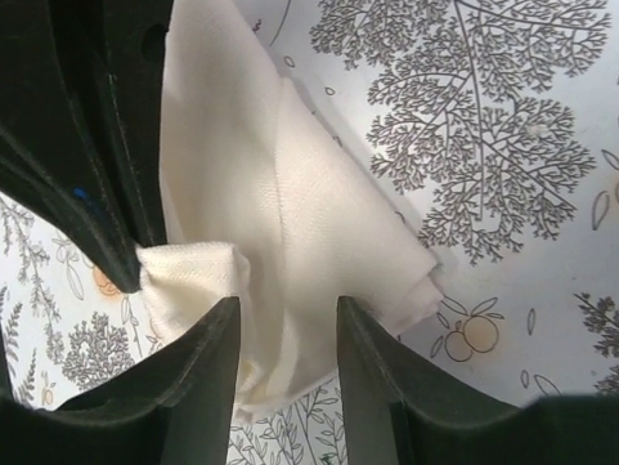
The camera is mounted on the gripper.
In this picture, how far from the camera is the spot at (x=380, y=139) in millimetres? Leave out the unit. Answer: 162
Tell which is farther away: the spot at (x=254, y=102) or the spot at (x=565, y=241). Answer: spot at (x=254, y=102)
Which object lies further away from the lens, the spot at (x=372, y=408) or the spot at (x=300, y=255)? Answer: spot at (x=300, y=255)
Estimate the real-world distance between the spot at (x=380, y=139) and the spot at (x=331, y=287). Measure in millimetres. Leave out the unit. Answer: 49
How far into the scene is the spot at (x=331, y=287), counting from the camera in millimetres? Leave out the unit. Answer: 161
